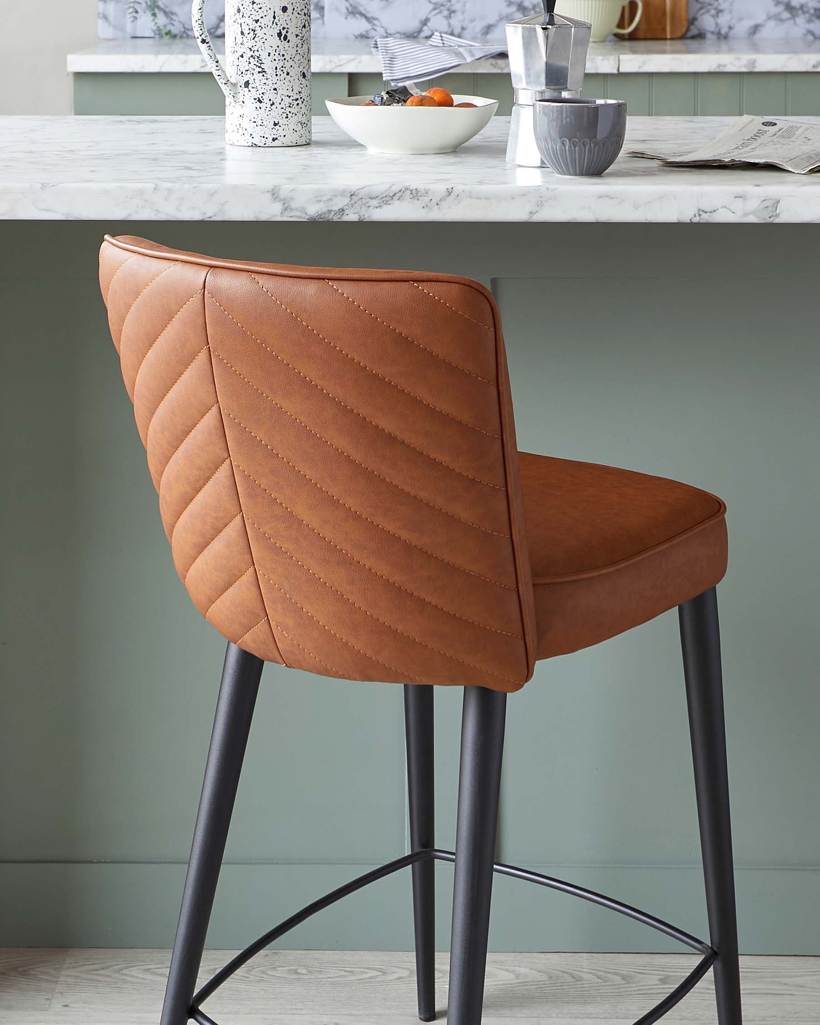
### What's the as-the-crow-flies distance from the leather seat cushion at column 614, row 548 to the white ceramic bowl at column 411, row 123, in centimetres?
roughly 64.1 centimetres

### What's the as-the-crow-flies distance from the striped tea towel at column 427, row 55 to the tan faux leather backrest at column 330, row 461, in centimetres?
roughly 183.7 centimetres

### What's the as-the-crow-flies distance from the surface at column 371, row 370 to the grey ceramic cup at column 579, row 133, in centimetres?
roughly 48.6 centimetres

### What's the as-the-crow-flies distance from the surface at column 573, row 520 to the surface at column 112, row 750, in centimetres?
roughly 89.6 centimetres

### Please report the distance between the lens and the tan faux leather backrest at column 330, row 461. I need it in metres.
roughly 1.697 metres

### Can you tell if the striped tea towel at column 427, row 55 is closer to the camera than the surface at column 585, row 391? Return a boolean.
false

